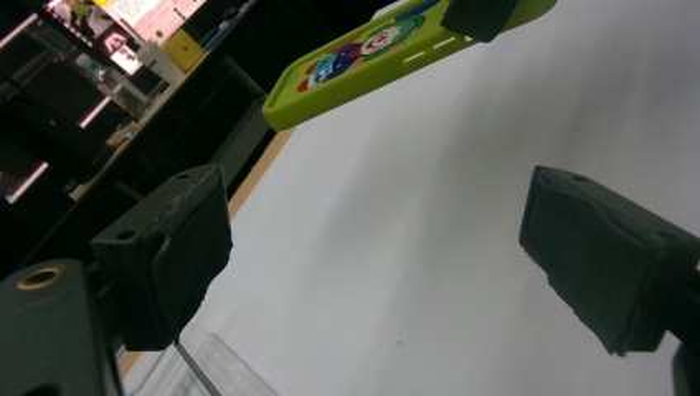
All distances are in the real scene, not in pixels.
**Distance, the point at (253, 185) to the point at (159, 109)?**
Approximately 0.754 m.

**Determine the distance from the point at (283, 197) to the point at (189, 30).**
Close to 1.578 m.

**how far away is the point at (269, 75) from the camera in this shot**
It's roughly 2.300 m from the lens.

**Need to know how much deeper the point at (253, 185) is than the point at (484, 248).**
My estimate is 0.317 m.

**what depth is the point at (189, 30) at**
The point at (189, 30) sits about 1.624 m away.

